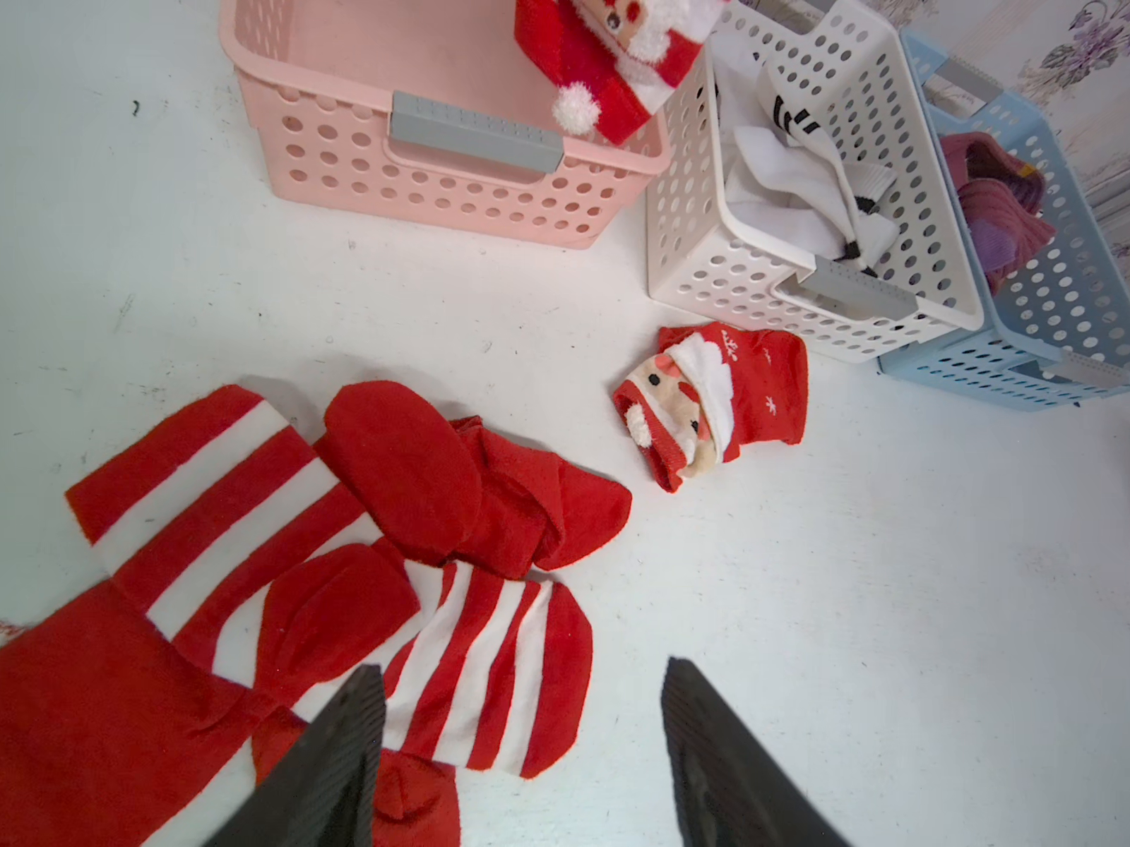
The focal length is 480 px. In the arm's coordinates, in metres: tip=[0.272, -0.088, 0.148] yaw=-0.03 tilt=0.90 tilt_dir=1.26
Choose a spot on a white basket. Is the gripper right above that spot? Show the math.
White basket: at (727, 272)
Spot straight below the gripper: (435, 653)
Offset right in the image ≈ 0.157 m
Offset up in the image ≈ 0.195 m
Image right, in the arm's axes = (cos(yaw), sin(yaw)) = (cos(-0.03), sin(-0.03)) = (1.000, -0.030)
Image up, in the arm's axes = (-sin(yaw), cos(yaw)) = (0.030, 1.000)
Move = offset right × image right + offset up × image up = 0.157 × (1.000, -0.030) + 0.195 × (0.030, 1.000) = (0.163, 0.190) m
New position = tip + move = (0.272, -0.088) + (0.163, 0.190) = (0.435, 0.102) m
Distance to move = √(0.163² + 0.190²) = 0.250 m
Lined up (within 0.02 m)? 0.250 ≥ 0.02, so no
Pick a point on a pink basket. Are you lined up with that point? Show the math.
Pink basket: at (326, 57)
Spot straight below the gripper: (435, 653)
Offset right in the image ≈ -0.090 m
Offset up in the image ≈ 0.319 m
Image right, in the arm's axes = (cos(yaw), sin(yaw)) = (cos(-0.03), sin(-0.03)) = (1.000, -0.030)
Image up, in the arm's axes = (-sin(yaw), cos(yaw)) = (0.030, 1.000)
Move = offset right × image right + offset up × image up = -0.090 × (1.000, -0.030) + 0.319 × (0.030, 1.000) = (-0.080, 0.322) m
New position = tip + move = (0.272, -0.088) + (-0.080, 0.322) = (0.192, 0.234) m
Distance to move = √((-0.080)² + 0.322²) = 0.332 m
Lined up (within 0.02 m)? 0.332 ≥ 0.02, so no
